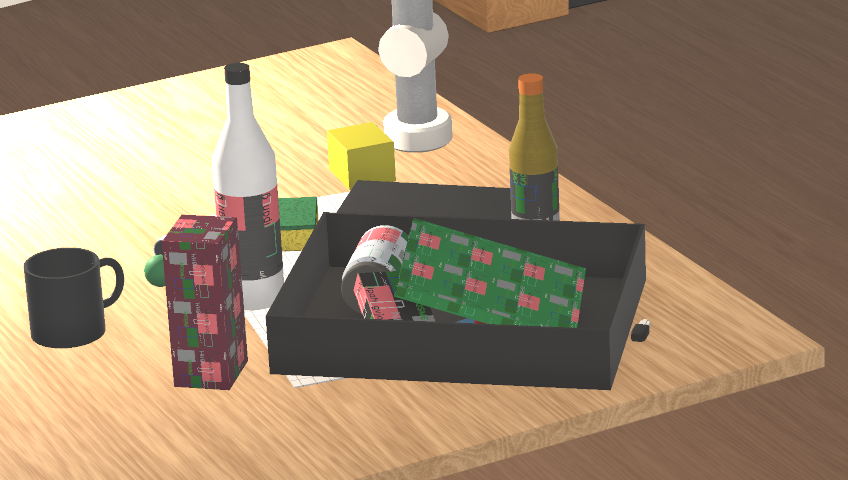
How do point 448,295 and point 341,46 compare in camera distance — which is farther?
point 341,46

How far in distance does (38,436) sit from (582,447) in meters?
1.793

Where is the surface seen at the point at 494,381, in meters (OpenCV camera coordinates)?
(0.081, 0.162, 3.716)

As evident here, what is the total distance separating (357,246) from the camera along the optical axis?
3939 millimetres

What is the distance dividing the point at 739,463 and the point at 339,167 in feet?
4.003

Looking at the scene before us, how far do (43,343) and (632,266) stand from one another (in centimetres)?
70.7

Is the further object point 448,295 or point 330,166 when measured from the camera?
point 330,166

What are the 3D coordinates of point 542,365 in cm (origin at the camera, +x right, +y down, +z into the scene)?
(13.5, 14.3, 369.5)

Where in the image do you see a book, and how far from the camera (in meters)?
(487, 279), 3.826 meters

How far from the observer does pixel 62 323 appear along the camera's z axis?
385.0 cm

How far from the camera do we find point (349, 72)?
4.657 m

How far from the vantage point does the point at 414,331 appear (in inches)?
146.04

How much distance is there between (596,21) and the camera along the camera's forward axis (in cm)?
713.3

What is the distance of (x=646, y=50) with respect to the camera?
6.955 metres

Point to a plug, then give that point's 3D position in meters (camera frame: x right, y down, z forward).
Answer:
(640,331), at (0.254, 0.107, 3.804)

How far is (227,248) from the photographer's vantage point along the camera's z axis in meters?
3.701

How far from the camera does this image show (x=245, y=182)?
3863mm

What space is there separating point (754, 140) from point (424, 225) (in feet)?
8.767

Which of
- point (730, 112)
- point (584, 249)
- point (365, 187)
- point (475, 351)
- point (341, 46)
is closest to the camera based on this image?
point (475, 351)
